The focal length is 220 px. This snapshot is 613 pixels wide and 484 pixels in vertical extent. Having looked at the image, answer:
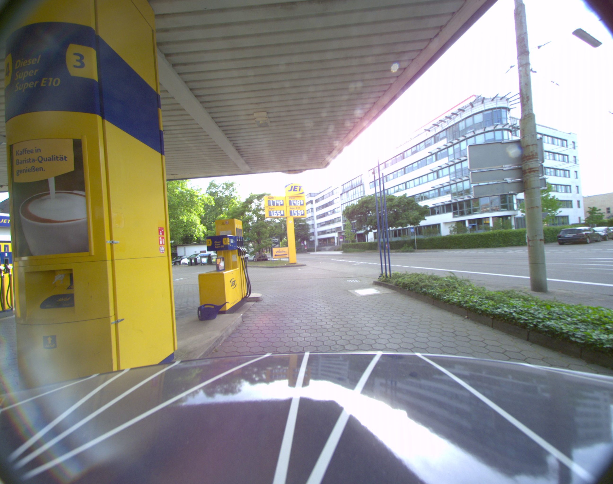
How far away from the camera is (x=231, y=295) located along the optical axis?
5066mm

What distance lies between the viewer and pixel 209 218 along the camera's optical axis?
209ft

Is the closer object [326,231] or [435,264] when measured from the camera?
[435,264]

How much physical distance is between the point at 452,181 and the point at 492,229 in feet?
36.5

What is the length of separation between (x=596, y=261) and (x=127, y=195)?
19.7 meters

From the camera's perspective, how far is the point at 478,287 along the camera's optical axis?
303 inches

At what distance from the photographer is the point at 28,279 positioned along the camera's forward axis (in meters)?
1.73

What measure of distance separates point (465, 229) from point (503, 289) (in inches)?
1155

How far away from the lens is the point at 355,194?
195 ft

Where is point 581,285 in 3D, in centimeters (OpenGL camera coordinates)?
(918, -137, -722)

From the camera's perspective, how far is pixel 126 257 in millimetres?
2182

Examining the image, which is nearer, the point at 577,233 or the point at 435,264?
the point at 435,264

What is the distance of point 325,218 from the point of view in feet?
253

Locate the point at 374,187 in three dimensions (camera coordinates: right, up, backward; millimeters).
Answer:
(2587, 2196, -8325)

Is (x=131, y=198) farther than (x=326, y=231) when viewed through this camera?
No

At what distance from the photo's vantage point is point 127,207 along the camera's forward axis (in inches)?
87.8

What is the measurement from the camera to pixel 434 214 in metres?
38.5

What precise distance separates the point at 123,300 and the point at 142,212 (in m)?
0.97

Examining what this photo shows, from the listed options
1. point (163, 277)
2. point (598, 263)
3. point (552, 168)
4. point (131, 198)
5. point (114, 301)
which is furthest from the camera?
point (552, 168)

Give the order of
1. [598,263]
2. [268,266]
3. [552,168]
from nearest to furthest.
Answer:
1. [598,263]
2. [268,266]
3. [552,168]

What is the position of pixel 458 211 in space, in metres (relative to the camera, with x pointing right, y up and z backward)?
(24.17, 5.28, -34.39)

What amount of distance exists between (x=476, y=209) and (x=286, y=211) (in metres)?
36.6

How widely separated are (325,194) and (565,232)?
59831mm
